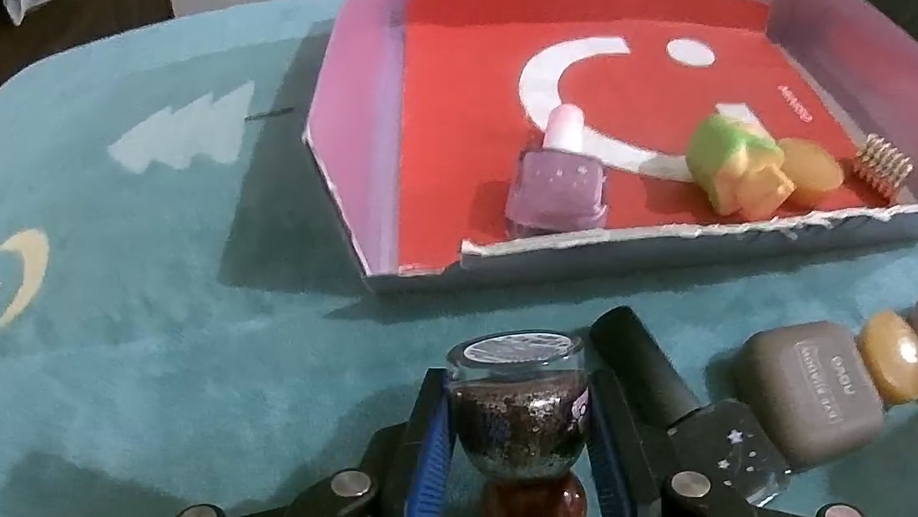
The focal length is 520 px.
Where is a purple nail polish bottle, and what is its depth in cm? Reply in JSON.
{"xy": [556, 194], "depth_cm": 17.5}
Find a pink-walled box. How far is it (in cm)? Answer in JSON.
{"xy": [876, 81], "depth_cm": 26.6}
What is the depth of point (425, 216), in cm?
19.5
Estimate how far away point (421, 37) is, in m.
0.288
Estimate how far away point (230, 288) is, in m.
0.170
